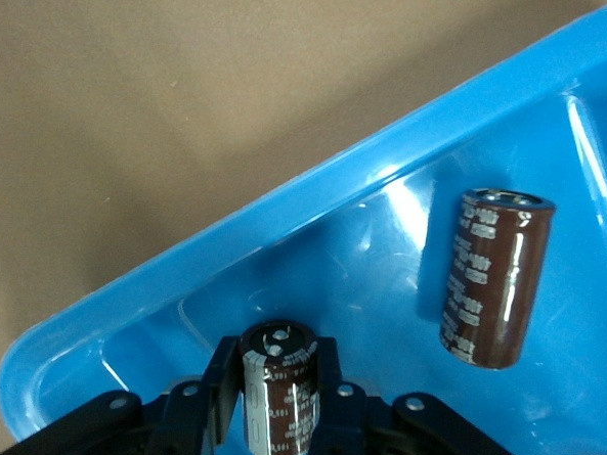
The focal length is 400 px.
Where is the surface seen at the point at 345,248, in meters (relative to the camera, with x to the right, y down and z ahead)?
(0.017, 0.009, 0.157)

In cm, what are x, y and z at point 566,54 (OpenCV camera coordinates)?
(7.4, -4.9, 11.1)

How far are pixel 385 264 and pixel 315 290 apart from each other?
0.099ft

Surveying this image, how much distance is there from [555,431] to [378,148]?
177mm

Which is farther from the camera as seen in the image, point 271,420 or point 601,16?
point 271,420

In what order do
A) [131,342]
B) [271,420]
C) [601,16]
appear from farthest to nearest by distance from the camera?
1. [131,342]
2. [271,420]
3. [601,16]

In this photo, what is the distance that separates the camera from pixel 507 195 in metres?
0.140

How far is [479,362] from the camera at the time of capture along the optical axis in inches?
5.71

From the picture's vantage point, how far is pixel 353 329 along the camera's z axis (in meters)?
0.169

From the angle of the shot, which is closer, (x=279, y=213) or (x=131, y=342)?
(x=279, y=213)

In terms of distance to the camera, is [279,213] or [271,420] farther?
[271,420]

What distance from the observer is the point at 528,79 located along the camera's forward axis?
0.112 metres

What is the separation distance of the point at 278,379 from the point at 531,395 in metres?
0.127

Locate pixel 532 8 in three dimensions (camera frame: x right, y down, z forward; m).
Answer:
(0.079, -0.075, 0.135)

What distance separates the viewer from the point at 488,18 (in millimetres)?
136

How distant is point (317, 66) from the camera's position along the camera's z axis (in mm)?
137

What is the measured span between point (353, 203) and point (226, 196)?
0.048m

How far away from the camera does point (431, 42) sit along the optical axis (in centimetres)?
13.7

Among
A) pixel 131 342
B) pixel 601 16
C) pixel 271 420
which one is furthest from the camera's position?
pixel 131 342

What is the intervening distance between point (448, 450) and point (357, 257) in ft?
0.259

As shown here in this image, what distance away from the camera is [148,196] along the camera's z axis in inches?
5.84

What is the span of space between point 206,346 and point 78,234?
68 millimetres

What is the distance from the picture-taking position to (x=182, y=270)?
0.408 feet
